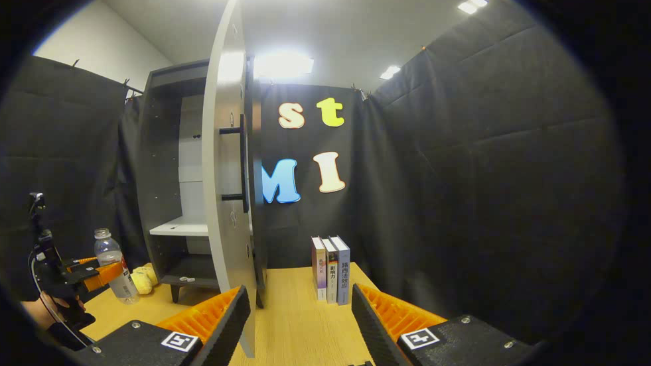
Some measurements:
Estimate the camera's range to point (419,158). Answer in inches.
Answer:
37 in
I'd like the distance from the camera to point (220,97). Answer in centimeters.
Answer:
24 cm
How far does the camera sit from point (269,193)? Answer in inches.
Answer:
48 in
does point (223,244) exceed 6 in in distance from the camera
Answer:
yes
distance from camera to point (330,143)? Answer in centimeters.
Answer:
137 cm
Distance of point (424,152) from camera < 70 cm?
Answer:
no
